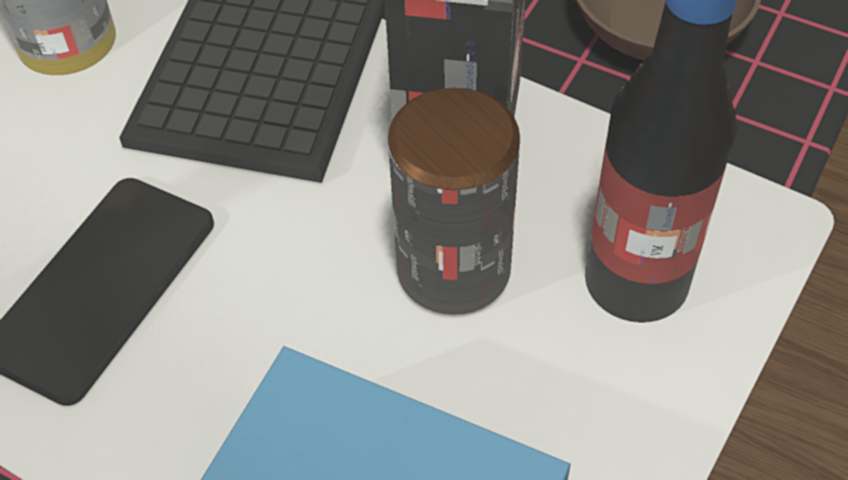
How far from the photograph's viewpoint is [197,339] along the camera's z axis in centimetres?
66.3

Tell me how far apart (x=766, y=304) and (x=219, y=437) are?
0.311m

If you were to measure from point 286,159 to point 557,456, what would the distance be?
244 millimetres

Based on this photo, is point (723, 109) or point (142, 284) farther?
point (142, 284)

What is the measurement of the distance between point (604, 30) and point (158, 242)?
0.993 feet

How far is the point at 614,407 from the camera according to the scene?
633mm

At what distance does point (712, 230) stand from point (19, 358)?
400 mm

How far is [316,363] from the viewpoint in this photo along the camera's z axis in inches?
22.59

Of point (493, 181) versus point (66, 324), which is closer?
point (493, 181)

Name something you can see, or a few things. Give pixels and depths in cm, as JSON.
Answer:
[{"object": "can", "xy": [454, 198], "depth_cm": 57.7}]

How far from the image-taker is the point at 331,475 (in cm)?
54.0

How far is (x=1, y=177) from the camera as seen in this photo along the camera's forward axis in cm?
73.3

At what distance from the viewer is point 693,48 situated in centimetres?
51.0

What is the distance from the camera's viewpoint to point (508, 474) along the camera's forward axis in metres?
0.538

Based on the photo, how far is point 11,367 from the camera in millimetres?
645

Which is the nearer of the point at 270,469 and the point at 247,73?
the point at 270,469

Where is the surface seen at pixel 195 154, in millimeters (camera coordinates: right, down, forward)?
(-140, -52, 730)

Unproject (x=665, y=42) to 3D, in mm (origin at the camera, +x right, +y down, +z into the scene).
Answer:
(105, -86, 517)
